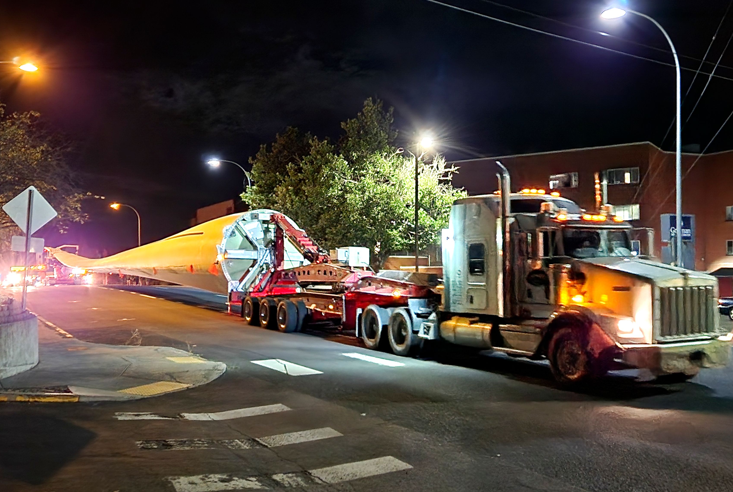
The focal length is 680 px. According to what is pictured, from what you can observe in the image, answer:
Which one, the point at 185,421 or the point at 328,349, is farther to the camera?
the point at 328,349

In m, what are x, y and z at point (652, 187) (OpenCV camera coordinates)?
(16.68, -3.43, 40.17)

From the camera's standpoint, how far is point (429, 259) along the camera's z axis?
119 ft

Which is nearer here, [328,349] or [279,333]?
[328,349]

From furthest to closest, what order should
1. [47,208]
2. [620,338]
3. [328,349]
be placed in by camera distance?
[328,349], [47,208], [620,338]

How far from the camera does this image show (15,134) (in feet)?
65.6

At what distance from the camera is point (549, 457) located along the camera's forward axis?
280 inches

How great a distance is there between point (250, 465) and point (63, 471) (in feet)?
5.77

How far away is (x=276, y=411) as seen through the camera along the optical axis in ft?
30.9

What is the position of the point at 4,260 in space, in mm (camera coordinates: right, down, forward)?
(-20223, 787, 37497)

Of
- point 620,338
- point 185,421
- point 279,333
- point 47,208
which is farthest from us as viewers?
point 279,333

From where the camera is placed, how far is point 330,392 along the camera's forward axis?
10.7m

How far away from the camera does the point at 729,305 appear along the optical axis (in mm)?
24466

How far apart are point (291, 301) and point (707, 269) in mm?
30100

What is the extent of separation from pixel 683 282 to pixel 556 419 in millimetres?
3641

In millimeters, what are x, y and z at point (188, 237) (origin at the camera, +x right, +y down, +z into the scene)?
(-7711, -386, 29306)

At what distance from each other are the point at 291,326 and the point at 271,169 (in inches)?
677

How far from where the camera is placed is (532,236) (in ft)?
40.8

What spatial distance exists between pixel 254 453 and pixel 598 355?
602cm

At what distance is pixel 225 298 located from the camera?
3446cm

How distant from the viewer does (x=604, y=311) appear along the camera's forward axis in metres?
10.9

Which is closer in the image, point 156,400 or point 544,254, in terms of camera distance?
point 156,400

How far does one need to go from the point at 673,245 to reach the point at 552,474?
1767cm
